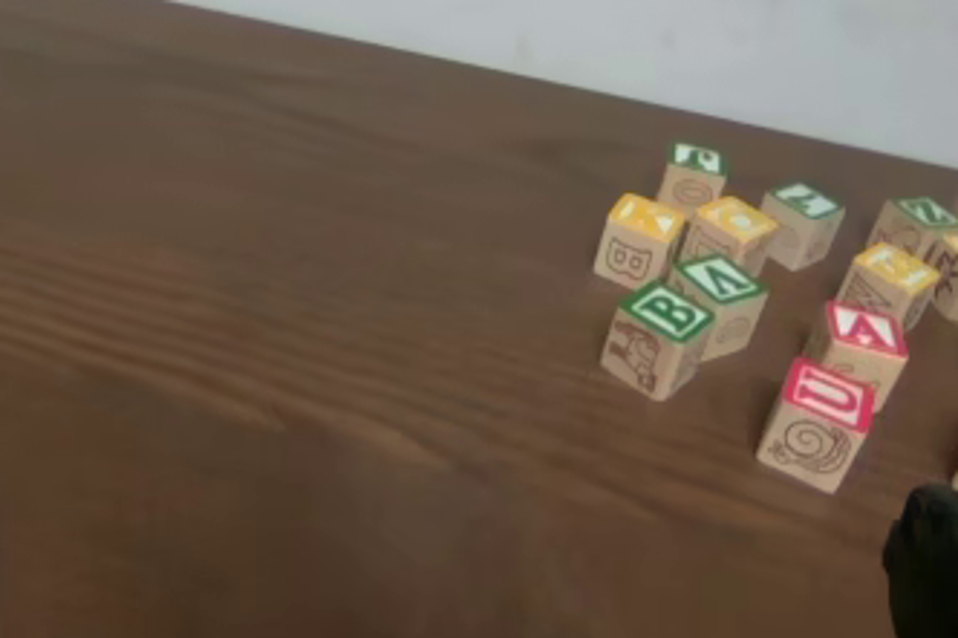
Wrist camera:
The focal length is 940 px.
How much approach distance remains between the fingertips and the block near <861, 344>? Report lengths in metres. 0.235 metres
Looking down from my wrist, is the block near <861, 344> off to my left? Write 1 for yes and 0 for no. 0
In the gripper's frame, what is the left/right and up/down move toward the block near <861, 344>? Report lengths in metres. right: 0.169 metres, down: 0.137 metres
